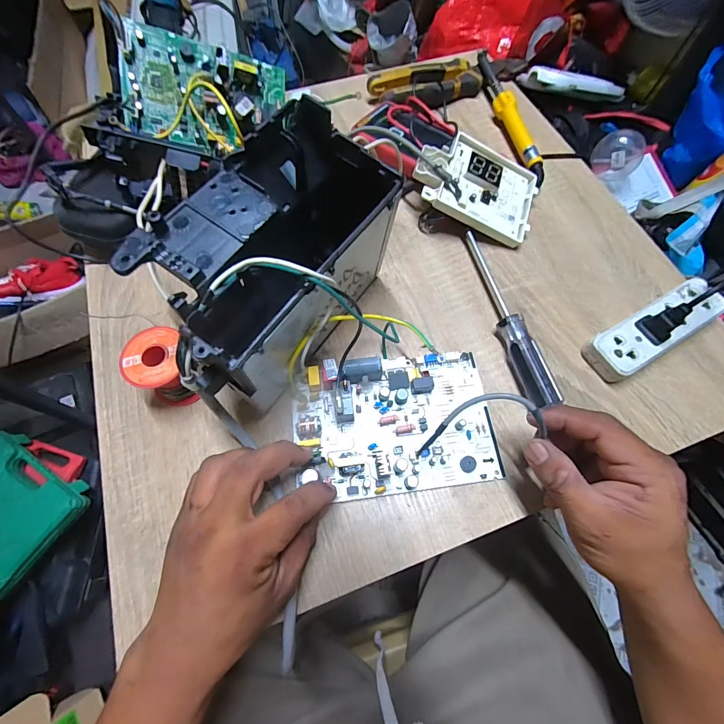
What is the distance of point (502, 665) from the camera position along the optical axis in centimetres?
34.5

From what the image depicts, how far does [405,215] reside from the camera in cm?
40.8

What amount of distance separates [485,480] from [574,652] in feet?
0.727

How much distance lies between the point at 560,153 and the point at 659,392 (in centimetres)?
32.7

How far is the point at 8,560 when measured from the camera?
25.03 inches

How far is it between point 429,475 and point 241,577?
15.9 cm

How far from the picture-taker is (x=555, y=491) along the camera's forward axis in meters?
0.239

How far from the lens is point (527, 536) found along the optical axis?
0.406 meters

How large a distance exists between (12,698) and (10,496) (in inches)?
13.89

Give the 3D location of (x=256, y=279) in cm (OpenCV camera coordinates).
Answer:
(-7.0, -5.5, 23.3)

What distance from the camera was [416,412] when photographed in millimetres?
314

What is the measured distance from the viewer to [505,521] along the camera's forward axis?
285 mm

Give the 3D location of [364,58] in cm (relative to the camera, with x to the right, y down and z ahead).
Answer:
(0.6, -88.5, 103.2)

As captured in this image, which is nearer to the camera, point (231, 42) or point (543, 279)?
point (543, 279)

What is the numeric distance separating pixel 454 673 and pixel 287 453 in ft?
0.985

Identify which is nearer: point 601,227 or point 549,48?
point 601,227

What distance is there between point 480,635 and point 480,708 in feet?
0.185

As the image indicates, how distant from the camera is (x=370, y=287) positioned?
0.373m

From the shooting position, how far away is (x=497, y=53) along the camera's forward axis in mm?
839

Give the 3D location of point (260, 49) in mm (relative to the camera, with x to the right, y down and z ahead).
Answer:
(-409, -1263, 1429)

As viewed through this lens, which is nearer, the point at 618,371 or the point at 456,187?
the point at 618,371

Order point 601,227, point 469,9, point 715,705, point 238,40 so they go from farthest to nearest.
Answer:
point 238,40, point 469,9, point 601,227, point 715,705

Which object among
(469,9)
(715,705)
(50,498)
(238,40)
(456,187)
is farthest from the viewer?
(238,40)
